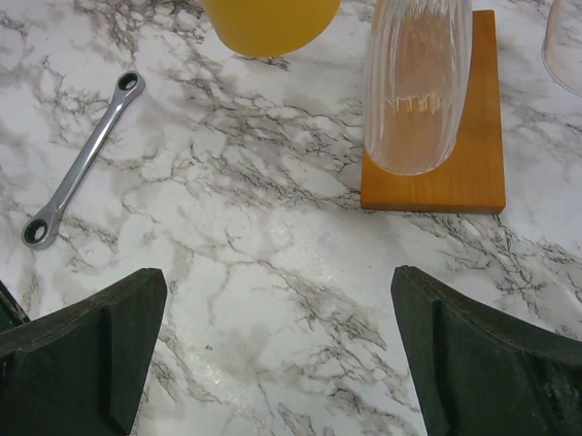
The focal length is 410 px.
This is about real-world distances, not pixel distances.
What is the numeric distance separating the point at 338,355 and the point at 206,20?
1.389ft

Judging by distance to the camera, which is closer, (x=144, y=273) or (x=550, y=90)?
(x=144, y=273)

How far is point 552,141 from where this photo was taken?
1.189 ft

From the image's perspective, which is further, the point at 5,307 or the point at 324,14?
the point at 5,307

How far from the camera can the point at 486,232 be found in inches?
13.62

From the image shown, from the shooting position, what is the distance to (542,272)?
326 millimetres

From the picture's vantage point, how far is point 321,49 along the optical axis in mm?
452

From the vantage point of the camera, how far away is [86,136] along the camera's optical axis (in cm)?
47.8

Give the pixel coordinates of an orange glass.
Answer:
[266, 4]

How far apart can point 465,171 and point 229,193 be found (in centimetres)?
22.3

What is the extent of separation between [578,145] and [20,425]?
16.91 inches

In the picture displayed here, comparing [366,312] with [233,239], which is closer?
[366,312]

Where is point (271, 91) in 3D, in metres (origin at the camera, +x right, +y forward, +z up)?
(-0.021, 0.445, 0.139)

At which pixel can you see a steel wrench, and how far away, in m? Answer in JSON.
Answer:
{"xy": [80, 161], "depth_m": 0.458}

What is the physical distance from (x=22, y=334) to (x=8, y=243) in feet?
1.451

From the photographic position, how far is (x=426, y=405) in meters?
0.115

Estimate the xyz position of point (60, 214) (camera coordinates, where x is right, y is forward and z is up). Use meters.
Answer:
(-0.253, 0.442, 0.003)

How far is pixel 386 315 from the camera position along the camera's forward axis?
339 millimetres

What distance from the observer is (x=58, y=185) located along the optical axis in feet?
1.512
